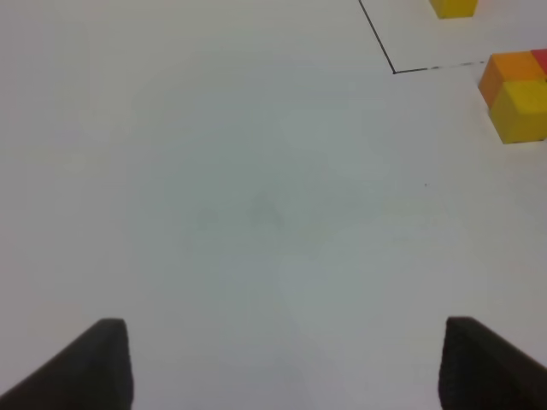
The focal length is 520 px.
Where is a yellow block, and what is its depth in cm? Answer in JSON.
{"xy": [519, 108], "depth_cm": 44.9}
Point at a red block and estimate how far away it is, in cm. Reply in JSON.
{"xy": [540, 55], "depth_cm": 48.4}
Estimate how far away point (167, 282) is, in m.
0.397
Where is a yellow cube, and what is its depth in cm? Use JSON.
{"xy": [450, 12], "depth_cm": 58.0}
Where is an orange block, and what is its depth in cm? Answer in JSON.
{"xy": [509, 66], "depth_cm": 47.9}
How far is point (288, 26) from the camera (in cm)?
58.1
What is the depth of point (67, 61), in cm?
55.4
